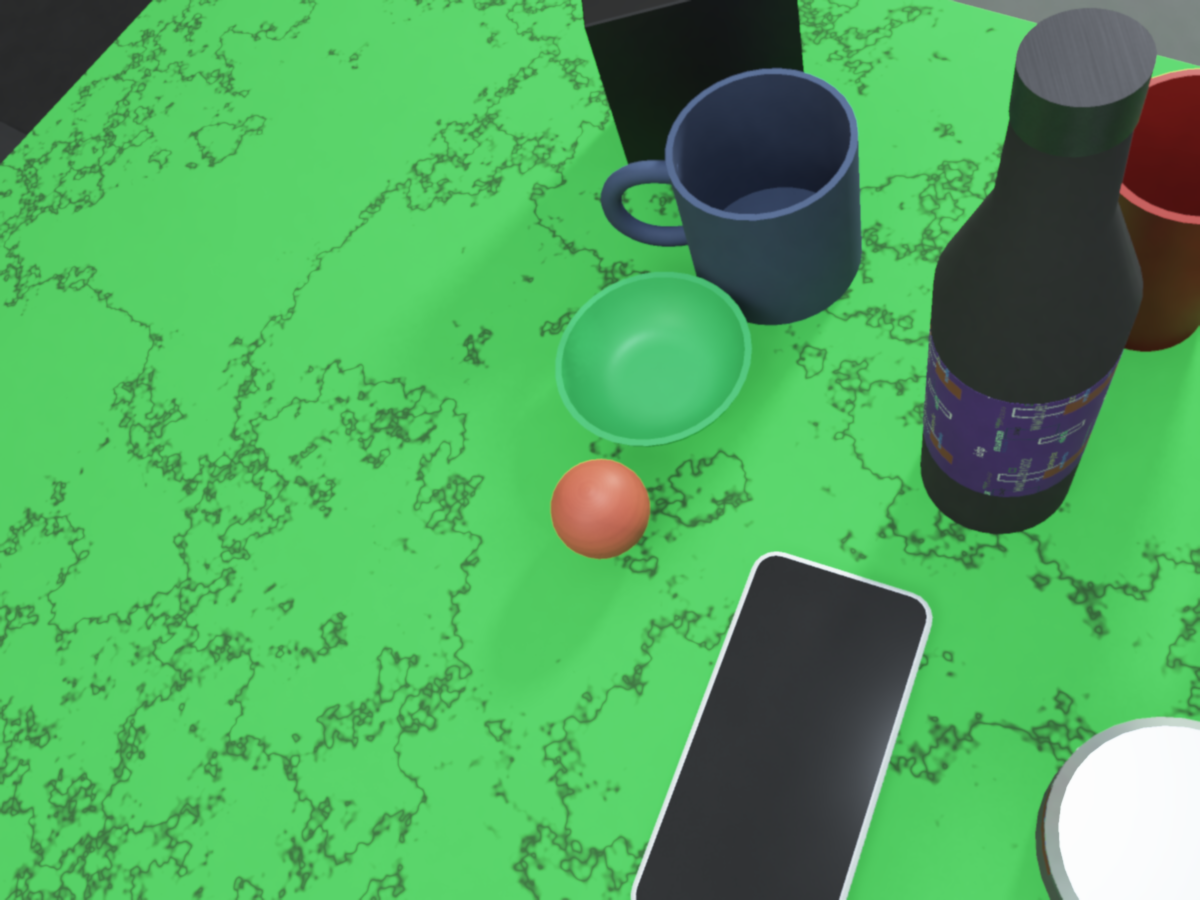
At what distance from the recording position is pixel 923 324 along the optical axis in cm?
48.4

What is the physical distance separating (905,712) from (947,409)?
12.5cm

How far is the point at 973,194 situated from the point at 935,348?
0.192 metres

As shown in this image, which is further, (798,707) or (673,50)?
(673,50)

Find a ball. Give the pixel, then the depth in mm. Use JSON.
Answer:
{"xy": [600, 509], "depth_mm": 437}

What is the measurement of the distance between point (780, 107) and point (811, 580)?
21.2 cm

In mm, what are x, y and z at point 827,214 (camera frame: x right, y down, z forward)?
(94, -97, 441)

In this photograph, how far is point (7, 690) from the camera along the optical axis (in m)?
0.516

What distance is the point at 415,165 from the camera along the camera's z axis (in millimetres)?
601

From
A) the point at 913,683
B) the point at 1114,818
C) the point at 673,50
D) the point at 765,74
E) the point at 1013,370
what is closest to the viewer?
the point at 1013,370

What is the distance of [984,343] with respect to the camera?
1.043 ft

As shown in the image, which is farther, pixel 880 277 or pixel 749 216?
pixel 880 277

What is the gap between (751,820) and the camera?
0.403 metres

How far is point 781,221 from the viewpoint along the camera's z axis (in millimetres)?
433

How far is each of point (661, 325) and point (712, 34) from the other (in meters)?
0.134

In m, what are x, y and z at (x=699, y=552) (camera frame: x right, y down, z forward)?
(0.043, 0.044, 0.463)

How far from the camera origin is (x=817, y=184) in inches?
20.35

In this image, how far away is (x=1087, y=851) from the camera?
350mm

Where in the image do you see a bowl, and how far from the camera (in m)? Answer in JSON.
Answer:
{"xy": [653, 359], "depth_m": 0.505}
